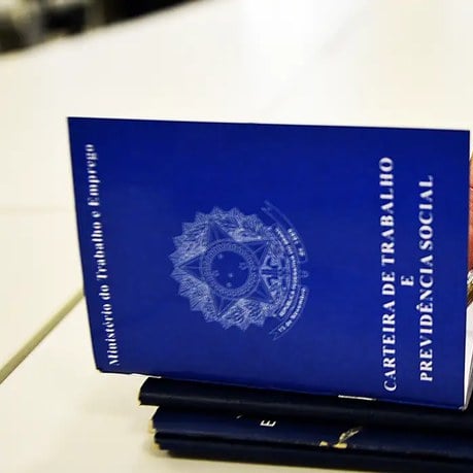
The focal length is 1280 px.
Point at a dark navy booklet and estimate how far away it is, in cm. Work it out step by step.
Location: (279, 255)
Endpoints: (78, 221), (465, 289)
Size in the image = √((465 - 78)² + (289 - 221)²) = 393 px
Actual size ≈ 13.2 cm
Depth = focal length · actual size / size in the image = 1280 · 13.2 / 393 = 43.0 cm
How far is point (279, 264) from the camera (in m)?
0.431
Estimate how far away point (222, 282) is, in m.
0.439
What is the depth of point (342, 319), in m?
0.432
